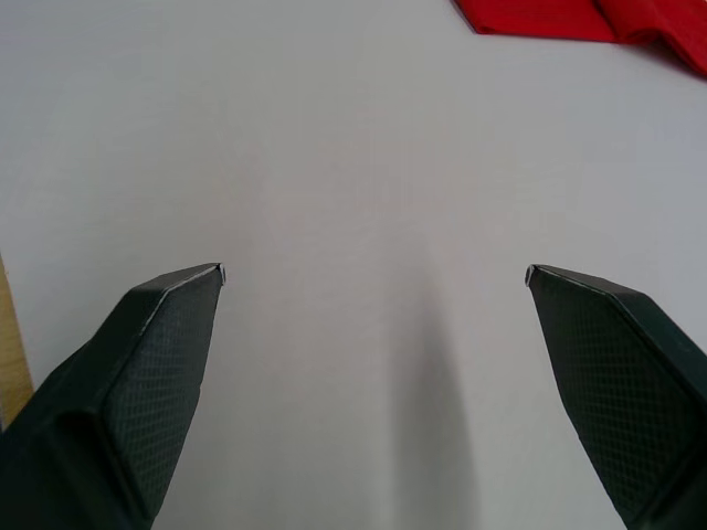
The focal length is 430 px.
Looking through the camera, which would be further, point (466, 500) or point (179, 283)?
point (466, 500)

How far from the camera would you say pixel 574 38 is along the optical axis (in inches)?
10.71

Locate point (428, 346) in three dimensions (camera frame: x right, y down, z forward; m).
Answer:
(0.022, 0.025, 0.127)

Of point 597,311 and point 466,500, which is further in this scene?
point 466,500

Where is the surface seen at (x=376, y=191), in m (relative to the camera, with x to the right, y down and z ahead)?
(0.008, -0.026, 0.161)

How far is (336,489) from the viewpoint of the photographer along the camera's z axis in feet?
0.330

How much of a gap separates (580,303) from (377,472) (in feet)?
0.205

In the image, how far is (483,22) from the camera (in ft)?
0.801

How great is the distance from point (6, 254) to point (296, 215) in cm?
8.4

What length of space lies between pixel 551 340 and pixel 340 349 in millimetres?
55

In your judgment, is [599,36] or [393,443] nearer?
[393,443]

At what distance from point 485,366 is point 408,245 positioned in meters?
0.047

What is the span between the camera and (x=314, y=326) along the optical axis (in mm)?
124

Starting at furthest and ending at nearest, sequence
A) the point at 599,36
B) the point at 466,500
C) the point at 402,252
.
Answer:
the point at 599,36, the point at 402,252, the point at 466,500

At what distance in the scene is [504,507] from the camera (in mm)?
104

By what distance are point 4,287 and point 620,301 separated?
0.461ft

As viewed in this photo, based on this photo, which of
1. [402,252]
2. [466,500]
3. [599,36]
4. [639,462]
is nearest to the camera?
[639,462]

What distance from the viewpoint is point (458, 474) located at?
108 mm

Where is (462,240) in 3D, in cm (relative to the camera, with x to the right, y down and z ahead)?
(3.9, -0.8, 15.5)

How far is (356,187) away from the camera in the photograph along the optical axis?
16.0 cm

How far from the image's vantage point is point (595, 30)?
0.918 ft

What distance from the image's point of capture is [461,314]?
13.6 centimetres

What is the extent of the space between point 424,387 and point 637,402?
63mm
